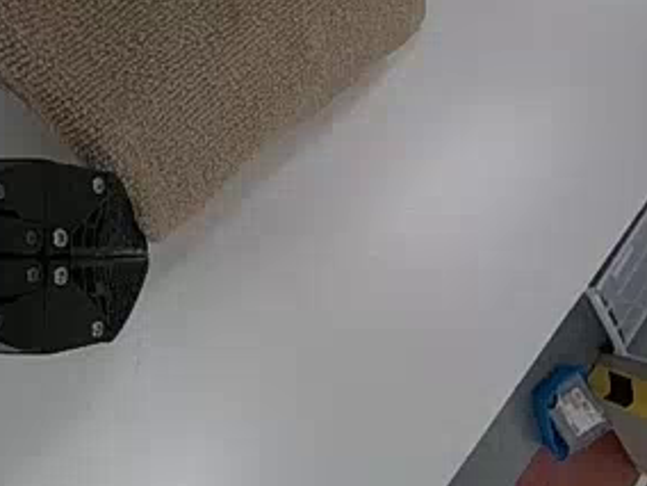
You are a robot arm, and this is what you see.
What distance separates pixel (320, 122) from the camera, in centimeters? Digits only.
26.5

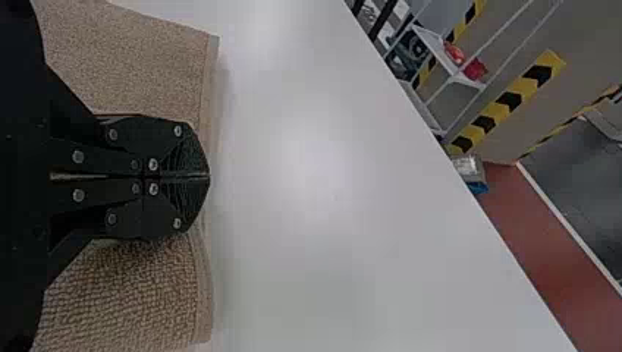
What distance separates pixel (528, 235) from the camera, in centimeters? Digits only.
202.0

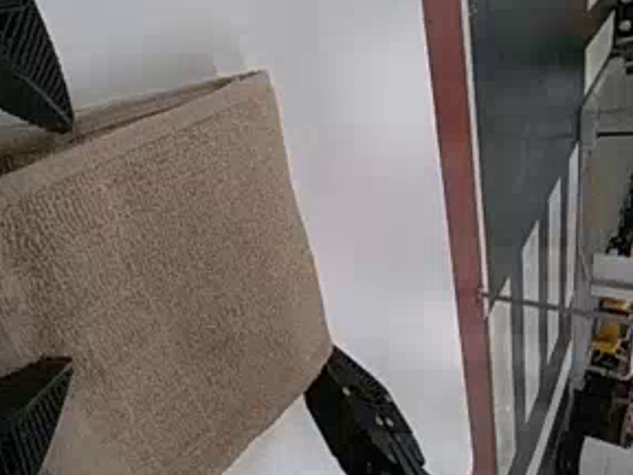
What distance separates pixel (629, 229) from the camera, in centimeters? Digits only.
870.2

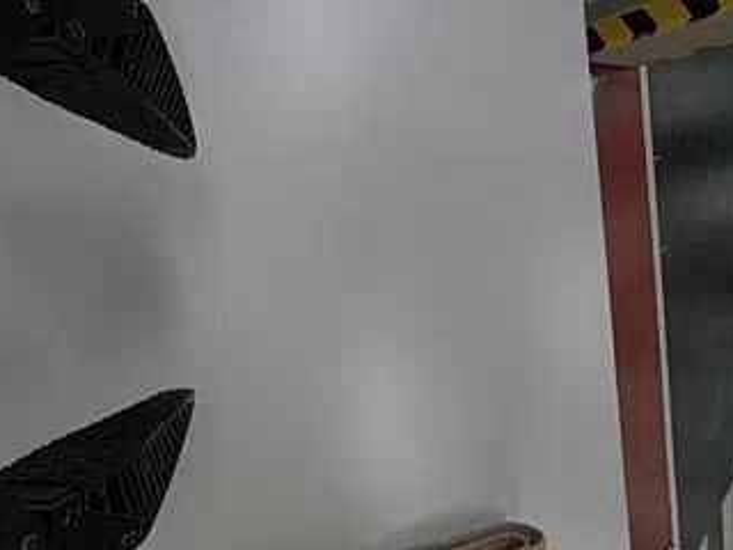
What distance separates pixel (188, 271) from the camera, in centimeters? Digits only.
22.5

